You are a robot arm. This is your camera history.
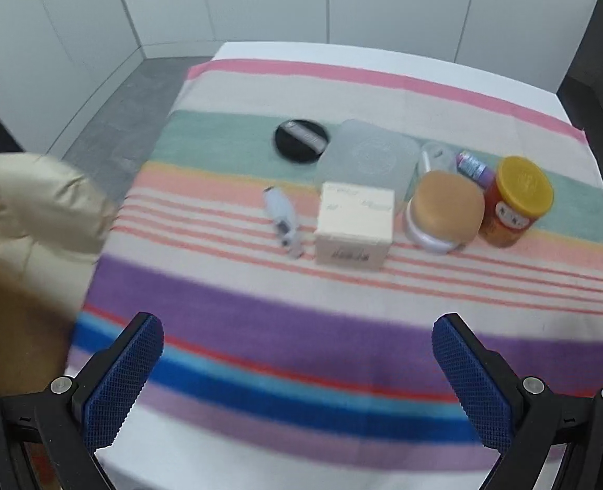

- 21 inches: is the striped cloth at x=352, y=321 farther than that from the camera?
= No
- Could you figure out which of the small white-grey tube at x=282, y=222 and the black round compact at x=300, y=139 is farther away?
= black round compact
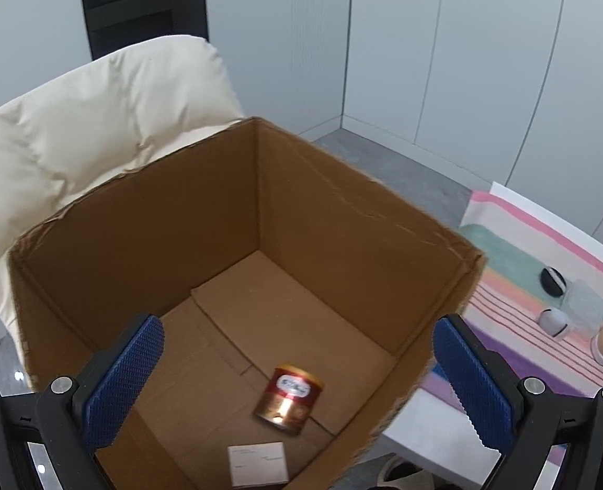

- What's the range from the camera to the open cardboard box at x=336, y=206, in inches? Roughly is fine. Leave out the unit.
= 13
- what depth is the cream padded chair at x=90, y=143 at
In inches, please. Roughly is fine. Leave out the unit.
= 14
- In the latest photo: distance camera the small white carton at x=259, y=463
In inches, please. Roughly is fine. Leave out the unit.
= 10
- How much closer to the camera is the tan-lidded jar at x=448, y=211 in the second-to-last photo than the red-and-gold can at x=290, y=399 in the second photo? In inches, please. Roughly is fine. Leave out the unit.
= 2
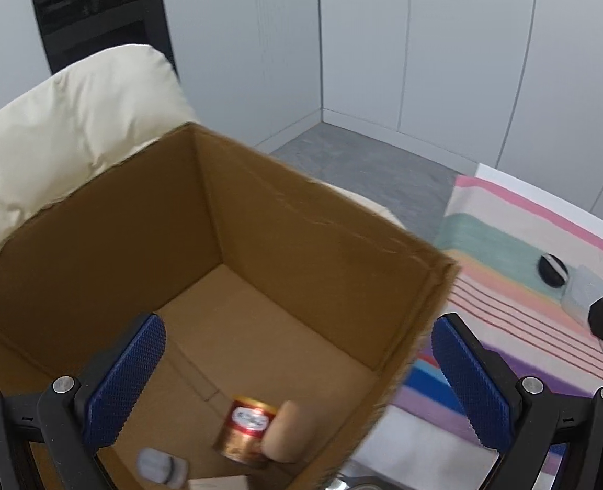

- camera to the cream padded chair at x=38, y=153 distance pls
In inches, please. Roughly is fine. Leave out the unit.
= 12
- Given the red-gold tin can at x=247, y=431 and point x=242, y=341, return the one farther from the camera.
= point x=242, y=341
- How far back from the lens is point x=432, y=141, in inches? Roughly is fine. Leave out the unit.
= 50
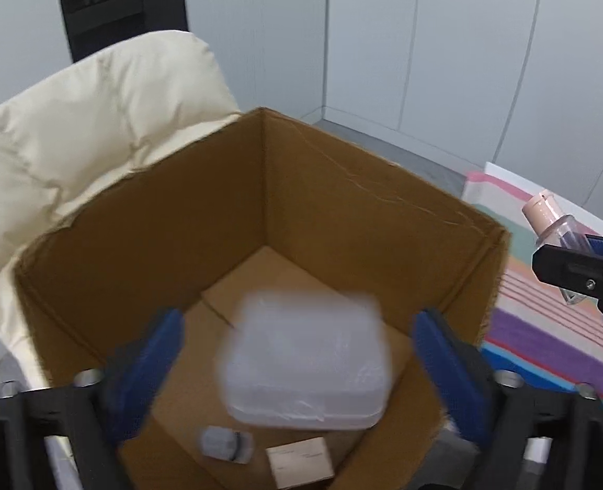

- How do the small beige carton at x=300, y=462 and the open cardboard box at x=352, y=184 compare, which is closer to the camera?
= small beige carton
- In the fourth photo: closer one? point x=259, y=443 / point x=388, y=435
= point x=388, y=435
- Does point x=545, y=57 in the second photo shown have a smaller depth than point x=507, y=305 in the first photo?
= No
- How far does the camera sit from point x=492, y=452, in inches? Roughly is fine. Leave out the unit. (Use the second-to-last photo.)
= 9
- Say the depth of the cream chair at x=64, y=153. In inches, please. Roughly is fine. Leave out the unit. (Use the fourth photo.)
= 13
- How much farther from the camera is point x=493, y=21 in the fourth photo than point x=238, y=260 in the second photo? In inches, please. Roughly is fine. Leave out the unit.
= 13
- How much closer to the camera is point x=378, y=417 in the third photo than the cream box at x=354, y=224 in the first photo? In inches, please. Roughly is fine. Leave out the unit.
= 3
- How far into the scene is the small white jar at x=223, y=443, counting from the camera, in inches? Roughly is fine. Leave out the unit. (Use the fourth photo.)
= 11
